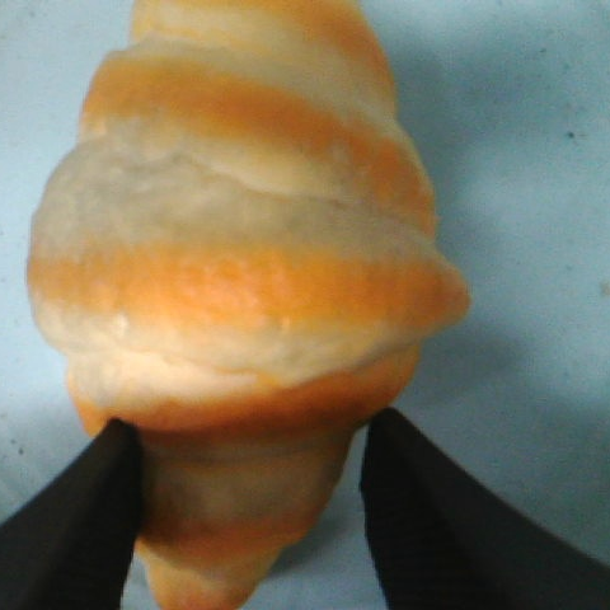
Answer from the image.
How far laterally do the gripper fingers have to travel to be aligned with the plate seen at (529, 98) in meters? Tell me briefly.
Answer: 0.063 m to the right.
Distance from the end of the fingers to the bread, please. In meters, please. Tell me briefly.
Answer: I'd put it at 0.043 m.
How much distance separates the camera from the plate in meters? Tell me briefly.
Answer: Around 0.144 m.
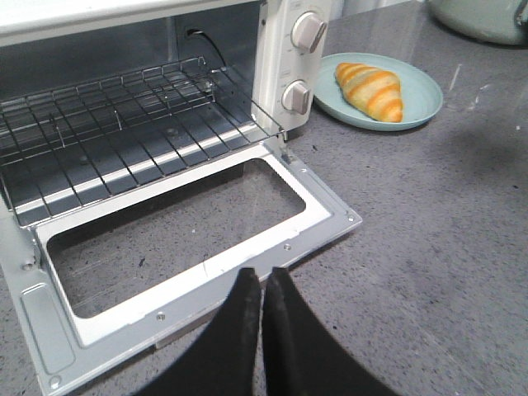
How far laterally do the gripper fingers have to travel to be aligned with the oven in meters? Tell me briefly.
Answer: 0.129 m to the left.
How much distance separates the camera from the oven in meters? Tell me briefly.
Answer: Around 0.477 m.
